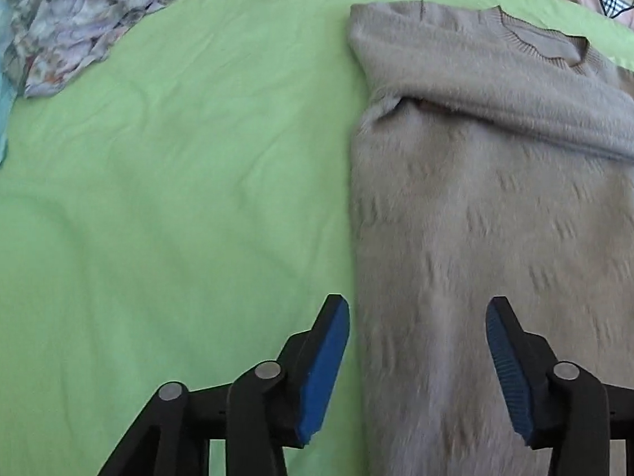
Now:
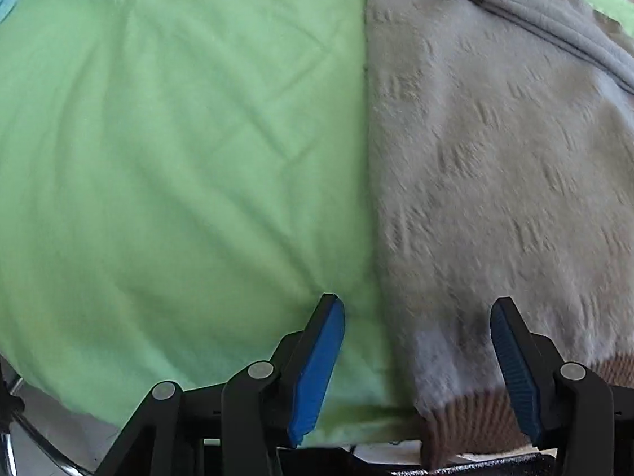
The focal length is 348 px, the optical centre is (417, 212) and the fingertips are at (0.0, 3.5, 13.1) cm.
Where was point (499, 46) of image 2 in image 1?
[519, 198]
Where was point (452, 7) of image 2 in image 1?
[458, 154]
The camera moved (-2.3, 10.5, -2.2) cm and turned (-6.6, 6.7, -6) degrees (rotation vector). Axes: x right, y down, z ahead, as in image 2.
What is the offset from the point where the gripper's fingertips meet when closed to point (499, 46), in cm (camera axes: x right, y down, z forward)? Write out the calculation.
Same point in image 1: (519, 198)
Lens distortion: too large to triangulate
Depth by eye ≈ 25.3 cm
Right of the camera ≈ 6.6 cm
Down from the camera ≈ -13.4 cm
From the fingertips = (right, down, depth) - fingertips = (6.6, -13.4, 25.3) - (0.0, 3.5, 13.1) = (6.6, -16.9, 12.2) cm
Between the fingers? no
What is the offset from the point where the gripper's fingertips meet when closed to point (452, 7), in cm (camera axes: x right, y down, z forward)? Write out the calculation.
Same point in image 1: (458, 154)
Lens distortion: too large to triangulate
Depth by eye ≈ 25.9 cm
Right of the camera ≈ 3.0 cm
Down from the camera ≈ -17.6 cm
From the fingertips = (right, down, depth) - fingertips = (3.0, -17.6, 25.9) - (0.0, 3.5, 13.1) = (3.0, -21.1, 12.8) cm
Between the fingers? no
